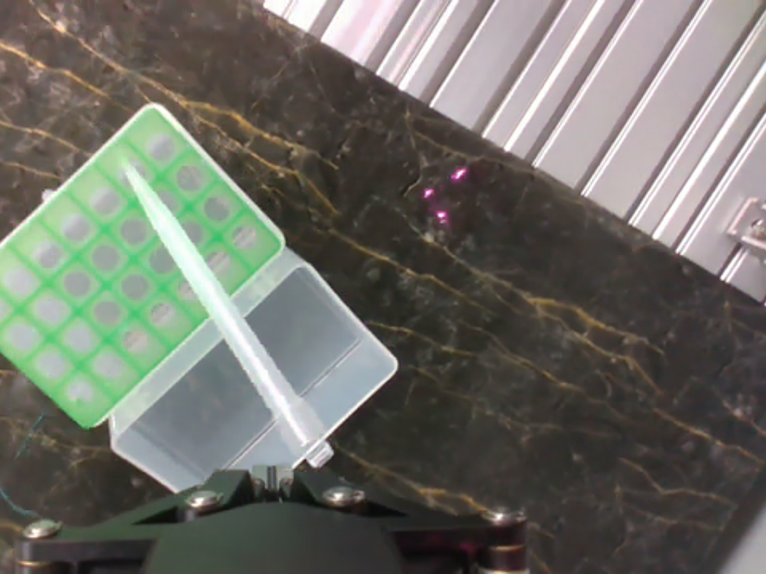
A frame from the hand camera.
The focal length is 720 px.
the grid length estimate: 0.124 m
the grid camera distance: 0.317 m
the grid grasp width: 0.085 m
